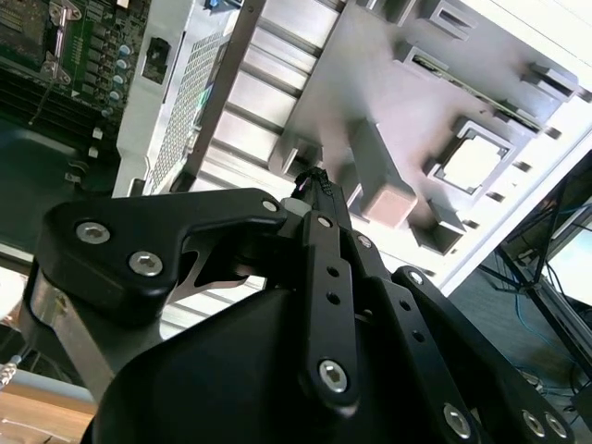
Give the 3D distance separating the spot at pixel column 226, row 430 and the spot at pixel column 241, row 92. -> Approx. 32.4 cm
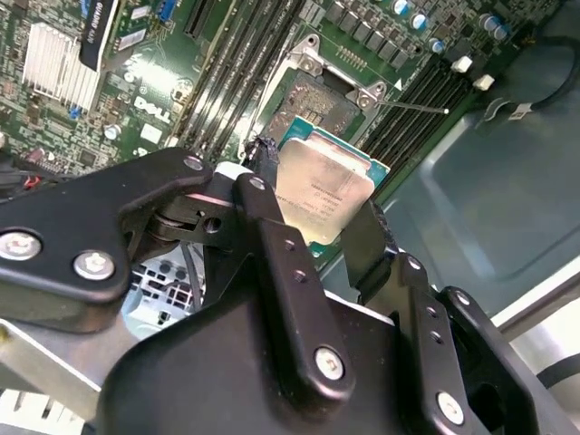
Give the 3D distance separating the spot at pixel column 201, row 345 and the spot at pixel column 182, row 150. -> Approx. 6.7 cm
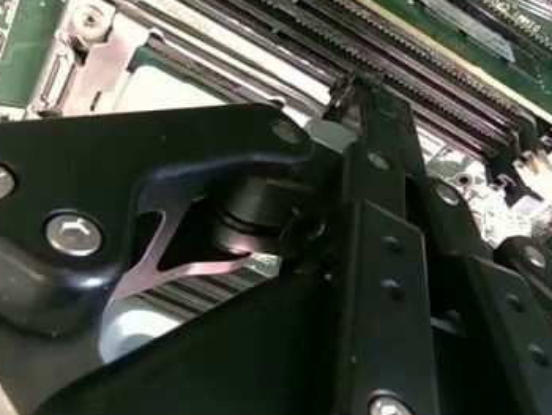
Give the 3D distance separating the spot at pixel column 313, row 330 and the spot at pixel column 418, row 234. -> Approx. 2.8 cm
